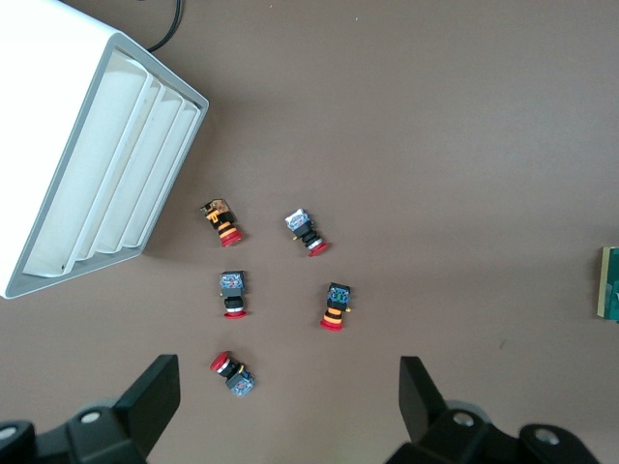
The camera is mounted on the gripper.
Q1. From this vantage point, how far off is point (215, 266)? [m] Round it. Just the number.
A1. 0.65

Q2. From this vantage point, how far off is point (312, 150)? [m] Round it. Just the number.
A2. 0.62

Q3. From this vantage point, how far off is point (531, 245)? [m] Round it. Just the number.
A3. 0.63

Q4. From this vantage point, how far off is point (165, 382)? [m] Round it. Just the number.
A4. 0.14

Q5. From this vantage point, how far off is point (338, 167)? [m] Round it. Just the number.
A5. 0.62

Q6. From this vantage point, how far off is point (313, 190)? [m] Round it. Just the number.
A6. 0.63

